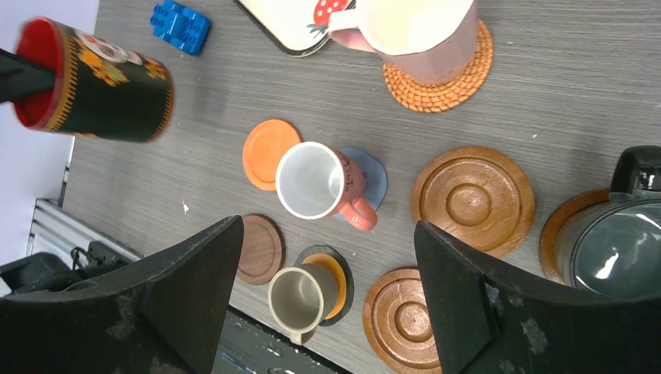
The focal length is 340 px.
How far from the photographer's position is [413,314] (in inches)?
13.32

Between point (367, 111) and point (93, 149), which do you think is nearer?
point (367, 111)

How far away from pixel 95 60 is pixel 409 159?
0.317m

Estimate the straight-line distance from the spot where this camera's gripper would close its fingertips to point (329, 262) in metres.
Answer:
0.243

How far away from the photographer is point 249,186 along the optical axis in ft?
1.448

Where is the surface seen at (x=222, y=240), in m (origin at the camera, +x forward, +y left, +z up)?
(0.124, 0.041, -0.019)

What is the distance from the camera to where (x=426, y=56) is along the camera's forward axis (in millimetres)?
238

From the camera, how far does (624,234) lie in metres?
0.198

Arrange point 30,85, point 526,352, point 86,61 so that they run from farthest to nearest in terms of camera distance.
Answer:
1. point 30,85
2. point 86,61
3. point 526,352

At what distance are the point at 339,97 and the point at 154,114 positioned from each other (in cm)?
20.6

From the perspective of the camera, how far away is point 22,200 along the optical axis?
65.8cm

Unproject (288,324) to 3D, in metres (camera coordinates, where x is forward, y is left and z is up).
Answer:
(0.348, 0.045, -0.141)

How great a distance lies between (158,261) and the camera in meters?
0.094

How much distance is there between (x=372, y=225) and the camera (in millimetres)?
304

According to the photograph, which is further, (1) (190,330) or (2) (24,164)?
(2) (24,164)

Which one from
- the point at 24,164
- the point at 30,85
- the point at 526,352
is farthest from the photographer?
the point at 24,164

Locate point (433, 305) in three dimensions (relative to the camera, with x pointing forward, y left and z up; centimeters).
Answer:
(12.1, -3.7, -4.2)

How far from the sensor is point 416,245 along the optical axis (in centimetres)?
14.7

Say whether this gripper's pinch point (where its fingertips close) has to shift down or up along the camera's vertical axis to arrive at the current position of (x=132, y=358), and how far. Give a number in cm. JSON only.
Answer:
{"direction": "down", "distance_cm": 1.9}

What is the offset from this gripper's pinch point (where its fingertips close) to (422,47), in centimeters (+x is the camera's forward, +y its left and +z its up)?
(8.0, -6.4, 11.3)

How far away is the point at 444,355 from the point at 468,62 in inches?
10.18

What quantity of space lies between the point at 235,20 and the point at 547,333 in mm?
504

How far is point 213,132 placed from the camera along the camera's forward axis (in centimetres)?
47.1

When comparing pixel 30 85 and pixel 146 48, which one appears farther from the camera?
pixel 146 48

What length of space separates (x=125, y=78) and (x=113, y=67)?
0.045ft

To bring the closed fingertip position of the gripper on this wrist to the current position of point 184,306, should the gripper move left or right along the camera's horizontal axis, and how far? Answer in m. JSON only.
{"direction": "left", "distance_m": 0.038}

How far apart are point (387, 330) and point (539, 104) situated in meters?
0.261
